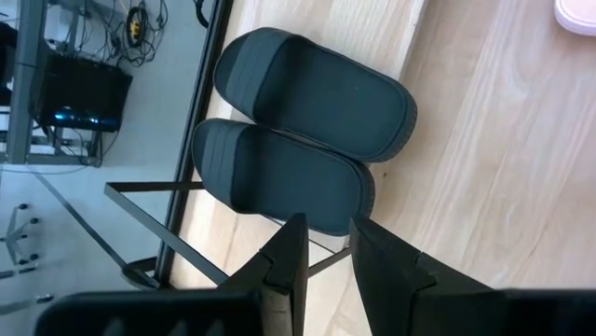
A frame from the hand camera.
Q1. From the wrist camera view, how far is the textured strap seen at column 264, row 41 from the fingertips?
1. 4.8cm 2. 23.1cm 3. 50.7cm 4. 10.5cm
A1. 2

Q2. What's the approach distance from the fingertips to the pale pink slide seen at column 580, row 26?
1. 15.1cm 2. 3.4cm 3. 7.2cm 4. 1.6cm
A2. 1

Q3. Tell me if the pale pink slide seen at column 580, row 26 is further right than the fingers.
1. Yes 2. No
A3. 1

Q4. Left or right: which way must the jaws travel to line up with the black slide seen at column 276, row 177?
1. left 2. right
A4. 1

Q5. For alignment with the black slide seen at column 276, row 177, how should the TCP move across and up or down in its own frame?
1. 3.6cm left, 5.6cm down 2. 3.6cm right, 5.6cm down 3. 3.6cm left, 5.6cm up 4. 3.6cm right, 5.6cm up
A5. 1

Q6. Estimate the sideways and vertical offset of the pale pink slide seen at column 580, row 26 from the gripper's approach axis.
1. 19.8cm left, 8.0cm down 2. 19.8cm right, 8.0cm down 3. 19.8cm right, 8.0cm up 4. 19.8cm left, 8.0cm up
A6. 3

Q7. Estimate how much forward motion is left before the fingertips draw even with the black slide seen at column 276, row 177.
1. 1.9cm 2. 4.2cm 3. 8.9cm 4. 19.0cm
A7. 4

